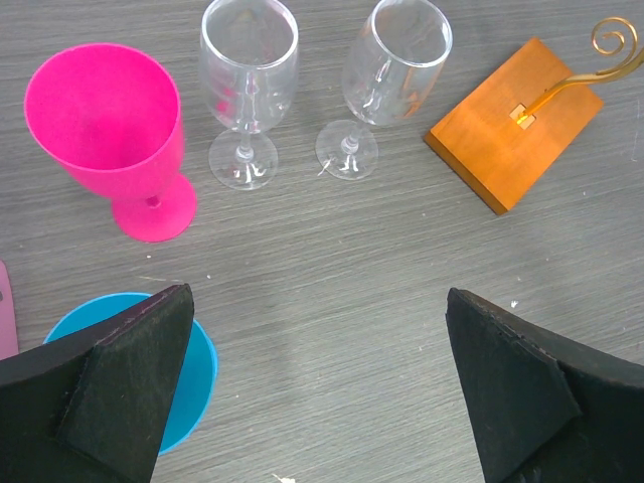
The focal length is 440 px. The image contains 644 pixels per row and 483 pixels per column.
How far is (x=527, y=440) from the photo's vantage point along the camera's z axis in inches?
3.54

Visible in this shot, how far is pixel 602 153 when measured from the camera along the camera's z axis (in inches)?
20.71

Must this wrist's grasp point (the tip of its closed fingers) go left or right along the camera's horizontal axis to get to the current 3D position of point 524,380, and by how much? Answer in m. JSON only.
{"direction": "right", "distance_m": 0.045}

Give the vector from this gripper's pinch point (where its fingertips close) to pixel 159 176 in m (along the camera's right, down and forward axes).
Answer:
(-0.099, -0.059, 0.122)

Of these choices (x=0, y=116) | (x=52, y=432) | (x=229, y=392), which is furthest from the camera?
(x=0, y=116)

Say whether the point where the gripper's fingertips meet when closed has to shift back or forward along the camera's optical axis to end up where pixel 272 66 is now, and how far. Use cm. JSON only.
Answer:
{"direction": "forward", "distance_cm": 11.2}

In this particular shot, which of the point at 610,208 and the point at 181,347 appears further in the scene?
the point at 610,208

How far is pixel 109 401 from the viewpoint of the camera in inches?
3.67

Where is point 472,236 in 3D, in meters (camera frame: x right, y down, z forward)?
(0.160, -0.005, 0.458)

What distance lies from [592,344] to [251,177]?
394mm

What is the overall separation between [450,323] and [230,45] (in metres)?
0.237

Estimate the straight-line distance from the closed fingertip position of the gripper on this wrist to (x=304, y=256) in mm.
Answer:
269

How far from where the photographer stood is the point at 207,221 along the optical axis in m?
0.409

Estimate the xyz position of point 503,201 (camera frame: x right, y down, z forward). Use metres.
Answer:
(0.191, -0.042, 0.454)

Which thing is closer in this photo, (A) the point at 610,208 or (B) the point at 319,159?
(B) the point at 319,159

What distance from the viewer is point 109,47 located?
0.257 m

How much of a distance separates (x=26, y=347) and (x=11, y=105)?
22.5 cm

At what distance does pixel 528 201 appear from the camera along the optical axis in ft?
1.590

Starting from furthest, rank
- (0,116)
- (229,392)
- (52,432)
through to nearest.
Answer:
1. (0,116)
2. (229,392)
3. (52,432)

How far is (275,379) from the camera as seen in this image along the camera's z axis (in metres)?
0.382

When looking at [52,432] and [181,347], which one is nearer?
[52,432]

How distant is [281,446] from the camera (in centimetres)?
36.8

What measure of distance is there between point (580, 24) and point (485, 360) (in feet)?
2.129

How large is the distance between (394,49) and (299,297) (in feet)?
0.738

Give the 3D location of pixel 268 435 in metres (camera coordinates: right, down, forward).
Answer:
(-0.046, 0.165, 0.368)

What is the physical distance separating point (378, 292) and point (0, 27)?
450 millimetres

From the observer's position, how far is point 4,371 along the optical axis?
77 mm
